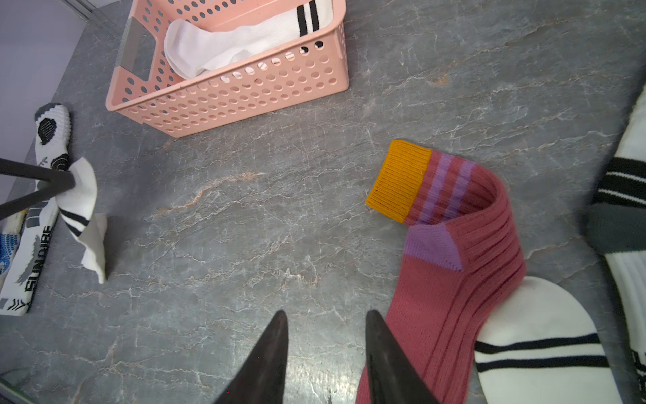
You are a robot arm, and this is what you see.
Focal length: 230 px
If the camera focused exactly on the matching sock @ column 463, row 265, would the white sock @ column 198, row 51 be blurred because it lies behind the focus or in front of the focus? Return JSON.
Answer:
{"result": "behind the focus"}
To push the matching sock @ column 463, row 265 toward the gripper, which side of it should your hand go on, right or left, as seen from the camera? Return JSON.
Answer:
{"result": "right"}
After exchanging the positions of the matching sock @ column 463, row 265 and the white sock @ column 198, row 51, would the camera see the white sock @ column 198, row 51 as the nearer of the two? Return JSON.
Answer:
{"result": "yes"}
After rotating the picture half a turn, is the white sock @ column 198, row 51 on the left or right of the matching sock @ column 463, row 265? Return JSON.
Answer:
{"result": "right"}
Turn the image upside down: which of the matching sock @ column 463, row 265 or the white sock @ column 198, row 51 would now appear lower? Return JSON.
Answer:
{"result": "the white sock"}
